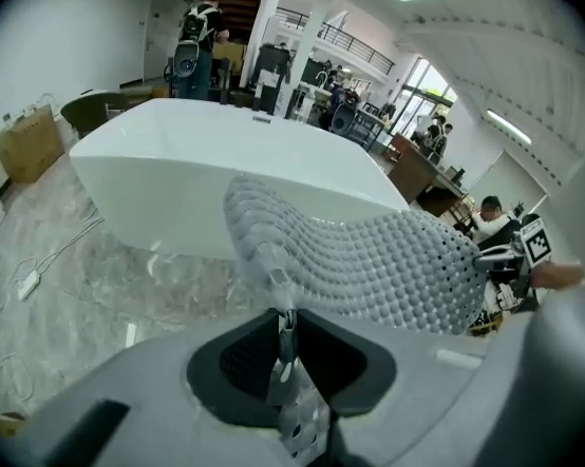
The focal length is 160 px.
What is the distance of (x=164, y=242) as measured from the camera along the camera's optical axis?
672 mm

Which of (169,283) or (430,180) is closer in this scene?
(169,283)

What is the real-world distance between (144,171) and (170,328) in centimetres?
66.2

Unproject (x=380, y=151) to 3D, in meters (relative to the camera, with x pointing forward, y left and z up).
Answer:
(3.427, -2.203, 2.038)

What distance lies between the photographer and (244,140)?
1.869ft

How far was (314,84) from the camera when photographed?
2.285m

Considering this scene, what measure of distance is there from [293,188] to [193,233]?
0.486 meters

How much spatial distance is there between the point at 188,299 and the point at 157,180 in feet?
1.812

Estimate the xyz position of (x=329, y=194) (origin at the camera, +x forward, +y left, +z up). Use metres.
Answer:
(0.573, -0.139, 0.145)

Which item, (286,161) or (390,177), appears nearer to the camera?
(286,161)

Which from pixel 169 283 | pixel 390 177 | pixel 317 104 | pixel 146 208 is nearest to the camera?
pixel 146 208

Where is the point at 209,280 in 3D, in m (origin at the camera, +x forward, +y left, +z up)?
(0.738, 0.422, -0.245)

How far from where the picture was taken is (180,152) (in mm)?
409

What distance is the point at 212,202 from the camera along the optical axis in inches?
21.10

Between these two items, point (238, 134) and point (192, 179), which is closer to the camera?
point (192, 179)

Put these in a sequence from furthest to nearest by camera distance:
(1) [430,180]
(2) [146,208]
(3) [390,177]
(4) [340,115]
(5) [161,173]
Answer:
(4) [340,115] → (3) [390,177] → (1) [430,180] → (2) [146,208] → (5) [161,173]

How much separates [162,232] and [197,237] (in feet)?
0.583

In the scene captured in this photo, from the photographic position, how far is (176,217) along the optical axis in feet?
1.843

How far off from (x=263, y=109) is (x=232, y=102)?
736mm

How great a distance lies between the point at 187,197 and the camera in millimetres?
499

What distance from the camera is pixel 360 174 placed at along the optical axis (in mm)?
732

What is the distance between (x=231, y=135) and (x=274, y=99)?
2281 millimetres

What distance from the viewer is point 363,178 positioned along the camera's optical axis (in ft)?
2.335
